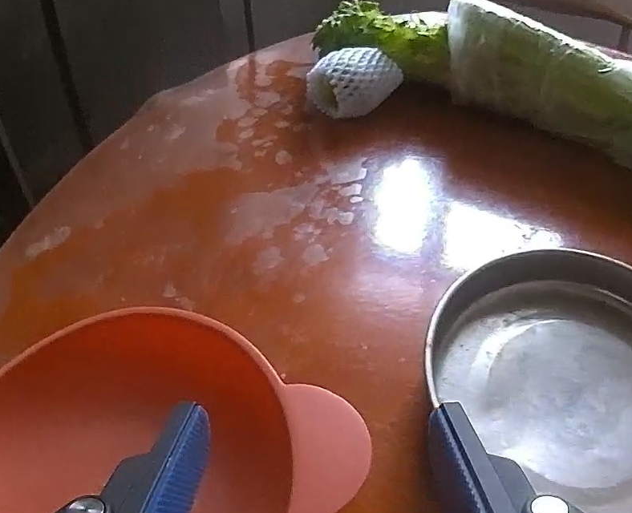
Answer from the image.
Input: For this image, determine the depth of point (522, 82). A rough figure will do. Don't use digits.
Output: thirty-two centimetres
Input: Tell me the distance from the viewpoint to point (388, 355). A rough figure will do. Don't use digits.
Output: twenty centimetres
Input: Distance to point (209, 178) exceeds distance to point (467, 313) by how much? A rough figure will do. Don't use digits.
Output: ten centimetres
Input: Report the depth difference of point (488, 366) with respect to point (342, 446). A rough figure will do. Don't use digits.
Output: five centimetres
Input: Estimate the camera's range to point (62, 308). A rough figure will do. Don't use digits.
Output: twenty-three centimetres
